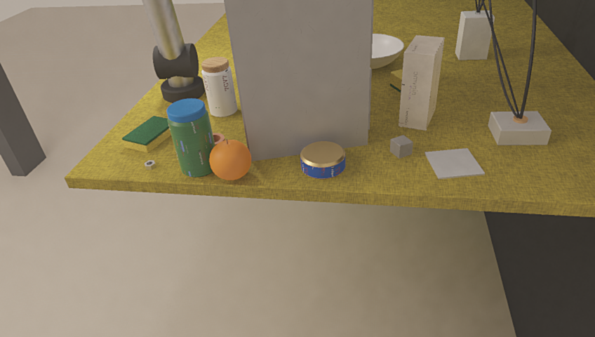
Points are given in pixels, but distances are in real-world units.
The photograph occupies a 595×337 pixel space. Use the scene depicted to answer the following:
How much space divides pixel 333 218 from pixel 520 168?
1.341 meters

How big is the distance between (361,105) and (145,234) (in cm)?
157.8

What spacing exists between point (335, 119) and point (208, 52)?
705mm

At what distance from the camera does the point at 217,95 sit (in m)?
0.994

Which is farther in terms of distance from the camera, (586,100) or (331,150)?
(586,100)

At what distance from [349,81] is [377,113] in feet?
0.694

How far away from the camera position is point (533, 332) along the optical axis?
137.8 cm

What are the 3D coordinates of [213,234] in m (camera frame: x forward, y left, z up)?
(2.066, 0.395, -0.309)

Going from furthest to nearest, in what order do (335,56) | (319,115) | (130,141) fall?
1. (130,141)
2. (319,115)
3. (335,56)

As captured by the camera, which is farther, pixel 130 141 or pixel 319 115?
pixel 130 141

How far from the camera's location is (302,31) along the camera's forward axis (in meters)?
0.742

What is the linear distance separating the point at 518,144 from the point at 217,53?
0.917 meters

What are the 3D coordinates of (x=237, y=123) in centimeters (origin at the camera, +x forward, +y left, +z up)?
(100.7, 13.8, 10.4)

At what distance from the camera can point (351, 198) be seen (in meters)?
0.787

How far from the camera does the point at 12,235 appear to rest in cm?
215.7

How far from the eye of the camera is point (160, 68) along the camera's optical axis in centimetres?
106.6

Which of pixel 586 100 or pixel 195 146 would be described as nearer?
pixel 195 146

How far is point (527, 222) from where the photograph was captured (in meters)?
1.475

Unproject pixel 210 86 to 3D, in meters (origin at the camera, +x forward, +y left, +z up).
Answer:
(0.982, 0.194, 0.185)

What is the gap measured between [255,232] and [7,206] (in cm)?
139.2

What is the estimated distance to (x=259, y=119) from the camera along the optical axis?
2.710 feet

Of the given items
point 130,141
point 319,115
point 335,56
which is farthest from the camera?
point 130,141

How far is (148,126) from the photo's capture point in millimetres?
971
